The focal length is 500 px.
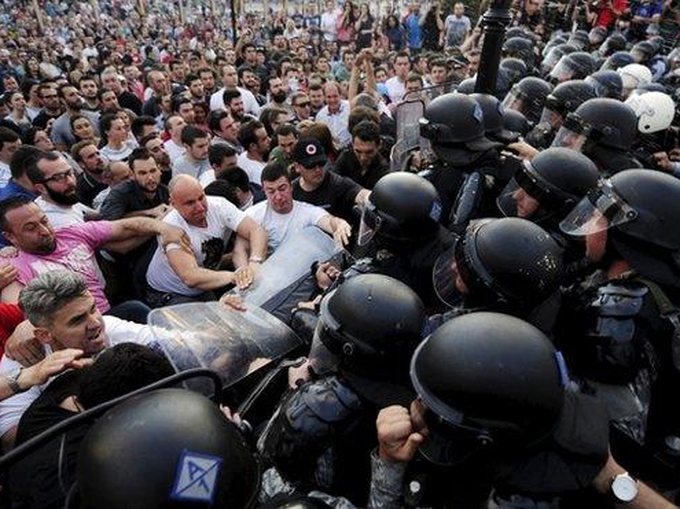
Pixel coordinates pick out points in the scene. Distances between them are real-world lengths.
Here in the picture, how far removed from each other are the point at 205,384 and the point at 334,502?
82 cm

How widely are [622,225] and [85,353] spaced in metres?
2.62

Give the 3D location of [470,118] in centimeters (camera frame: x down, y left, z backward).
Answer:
(-98, -94, -366)

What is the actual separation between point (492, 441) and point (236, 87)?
29.3 feet

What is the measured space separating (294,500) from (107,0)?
4135 centimetres

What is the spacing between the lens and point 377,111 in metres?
6.61

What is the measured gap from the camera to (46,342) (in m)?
2.51

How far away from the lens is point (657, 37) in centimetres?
1096

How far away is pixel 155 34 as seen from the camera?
26443mm

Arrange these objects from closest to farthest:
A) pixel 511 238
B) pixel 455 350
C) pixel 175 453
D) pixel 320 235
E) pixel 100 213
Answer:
pixel 175 453 < pixel 455 350 < pixel 511 238 < pixel 320 235 < pixel 100 213

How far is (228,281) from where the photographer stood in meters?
3.61

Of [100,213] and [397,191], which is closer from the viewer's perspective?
[397,191]

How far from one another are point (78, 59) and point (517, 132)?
15.4 metres

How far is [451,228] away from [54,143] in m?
6.12

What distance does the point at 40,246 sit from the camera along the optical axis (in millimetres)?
3406

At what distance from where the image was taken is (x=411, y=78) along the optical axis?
908 cm

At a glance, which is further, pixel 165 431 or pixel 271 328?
pixel 271 328

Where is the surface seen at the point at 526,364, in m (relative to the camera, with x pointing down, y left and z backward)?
(0.32, -0.54, -1.47)

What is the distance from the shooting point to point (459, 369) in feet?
4.78

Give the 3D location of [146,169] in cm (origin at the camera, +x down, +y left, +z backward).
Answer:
(-79, 181, -459)

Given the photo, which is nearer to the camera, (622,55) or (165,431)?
(165,431)

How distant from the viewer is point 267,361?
2558mm

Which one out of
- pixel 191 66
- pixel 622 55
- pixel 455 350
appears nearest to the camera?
pixel 455 350
